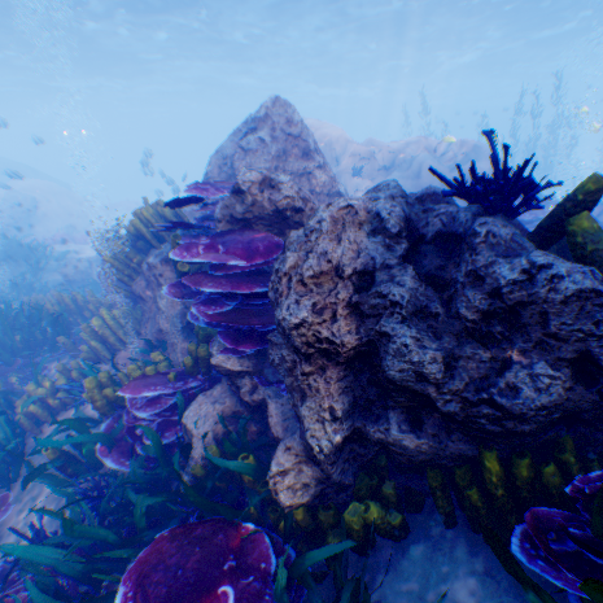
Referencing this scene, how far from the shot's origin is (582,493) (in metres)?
1.74

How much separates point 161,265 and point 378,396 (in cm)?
411

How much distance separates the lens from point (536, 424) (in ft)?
7.13

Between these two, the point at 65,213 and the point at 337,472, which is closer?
the point at 337,472

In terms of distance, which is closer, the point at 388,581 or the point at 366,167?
the point at 388,581

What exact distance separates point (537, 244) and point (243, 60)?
4268 centimetres

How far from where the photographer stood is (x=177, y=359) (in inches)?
231

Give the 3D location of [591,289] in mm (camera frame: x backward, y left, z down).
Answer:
(-1973, -1478, -57)

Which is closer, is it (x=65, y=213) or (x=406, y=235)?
(x=406, y=235)

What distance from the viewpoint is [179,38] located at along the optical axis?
32543mm

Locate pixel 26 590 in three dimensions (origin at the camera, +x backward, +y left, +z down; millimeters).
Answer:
(-3883, 2492, 2663)

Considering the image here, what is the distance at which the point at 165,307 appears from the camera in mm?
6030

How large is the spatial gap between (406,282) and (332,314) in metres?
0.49

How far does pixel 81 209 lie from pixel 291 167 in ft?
95.5

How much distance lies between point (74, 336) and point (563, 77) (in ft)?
226

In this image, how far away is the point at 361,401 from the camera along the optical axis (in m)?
2.76

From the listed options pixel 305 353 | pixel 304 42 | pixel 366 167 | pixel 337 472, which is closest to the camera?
pixel 305 353

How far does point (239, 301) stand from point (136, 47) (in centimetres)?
3770

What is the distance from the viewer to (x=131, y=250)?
6972 millimetres

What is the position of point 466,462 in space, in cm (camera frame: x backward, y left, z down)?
(-256, -109, 106)

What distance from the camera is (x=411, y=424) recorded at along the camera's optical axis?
2581 mm

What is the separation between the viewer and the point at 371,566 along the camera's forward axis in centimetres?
288

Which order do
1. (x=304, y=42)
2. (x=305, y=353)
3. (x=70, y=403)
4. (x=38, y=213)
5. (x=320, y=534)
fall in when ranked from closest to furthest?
(x=305, y=353)
(x=320, y=534)
(x=70, y=403)
(x=38, y=213)
(x=304, y=42)
